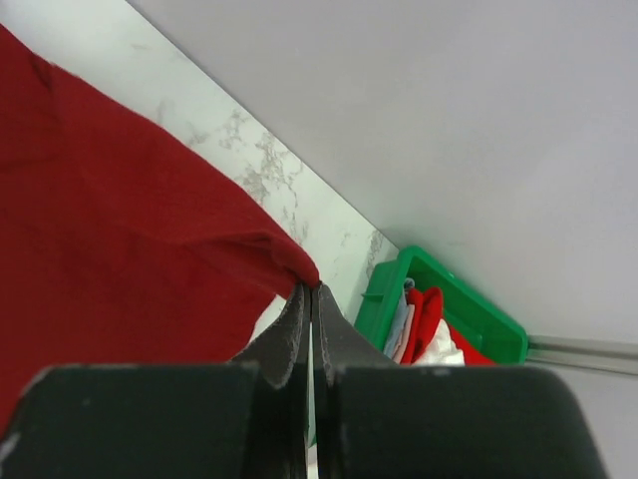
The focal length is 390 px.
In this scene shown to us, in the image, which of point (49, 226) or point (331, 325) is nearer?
point (331, 325)

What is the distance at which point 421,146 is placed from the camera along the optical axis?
0.325 m

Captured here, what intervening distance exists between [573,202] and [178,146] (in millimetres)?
306

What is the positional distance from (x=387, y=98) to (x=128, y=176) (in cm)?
20.4

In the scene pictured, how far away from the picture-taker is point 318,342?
90 mm

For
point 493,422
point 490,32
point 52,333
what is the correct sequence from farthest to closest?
point 52,333 > point 490,32 > point 493,422

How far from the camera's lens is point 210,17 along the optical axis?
31.2cm

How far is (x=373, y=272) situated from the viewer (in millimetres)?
454

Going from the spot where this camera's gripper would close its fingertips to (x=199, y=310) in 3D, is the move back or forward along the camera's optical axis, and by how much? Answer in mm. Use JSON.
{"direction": "forward", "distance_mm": 164}

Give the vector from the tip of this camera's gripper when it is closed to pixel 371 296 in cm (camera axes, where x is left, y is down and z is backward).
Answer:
(-6.0, 4.0, -27.1)

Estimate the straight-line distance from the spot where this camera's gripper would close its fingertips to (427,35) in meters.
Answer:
0.193

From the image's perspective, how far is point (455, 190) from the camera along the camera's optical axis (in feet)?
1.150

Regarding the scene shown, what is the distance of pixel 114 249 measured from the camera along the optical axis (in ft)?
0.945

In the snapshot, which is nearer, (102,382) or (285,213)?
(102,382)

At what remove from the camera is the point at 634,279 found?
34.0cm

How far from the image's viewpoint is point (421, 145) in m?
0.324

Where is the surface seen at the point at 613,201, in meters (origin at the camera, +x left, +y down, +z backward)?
(-0.217, -0.029, -0.283)

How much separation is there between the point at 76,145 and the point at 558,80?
12.69 inches

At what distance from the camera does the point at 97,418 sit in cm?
3.2

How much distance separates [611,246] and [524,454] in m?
0.370

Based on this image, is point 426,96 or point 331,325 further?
point 426,96

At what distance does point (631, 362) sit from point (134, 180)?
52.8cm

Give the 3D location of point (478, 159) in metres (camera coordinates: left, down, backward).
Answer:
(-0.129, -0.065, -0.309)

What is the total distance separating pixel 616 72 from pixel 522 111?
0.053 m

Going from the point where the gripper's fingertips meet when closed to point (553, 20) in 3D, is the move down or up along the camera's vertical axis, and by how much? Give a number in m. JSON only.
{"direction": "up", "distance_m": 0.139}

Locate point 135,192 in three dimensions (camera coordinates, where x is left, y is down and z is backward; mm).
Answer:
(135, -36, -287)

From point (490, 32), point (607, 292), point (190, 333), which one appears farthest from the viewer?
point (607, 292)
